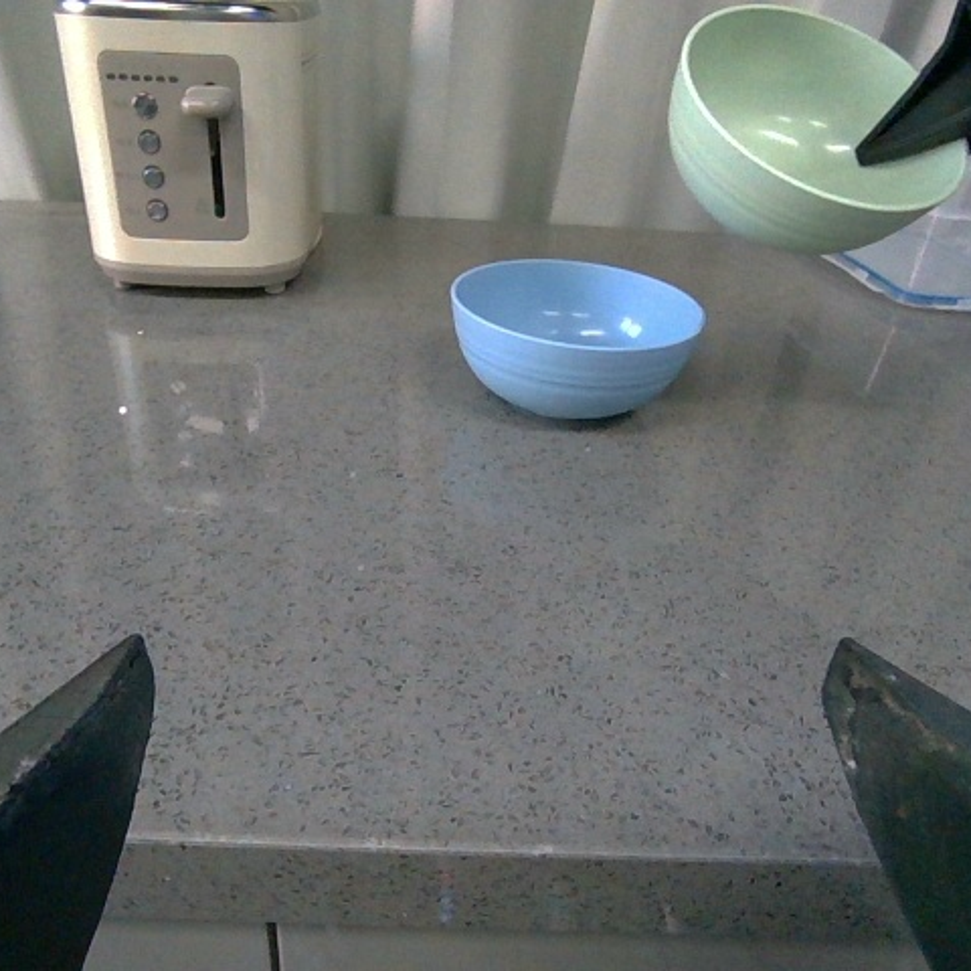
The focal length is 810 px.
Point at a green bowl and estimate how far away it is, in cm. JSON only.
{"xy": [781, 85], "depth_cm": 42.4}
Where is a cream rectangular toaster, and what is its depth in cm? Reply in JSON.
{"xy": [193, 92], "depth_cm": 47.8}
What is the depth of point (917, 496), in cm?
39.0
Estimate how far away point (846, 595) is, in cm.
32.2
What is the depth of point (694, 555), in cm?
34.0
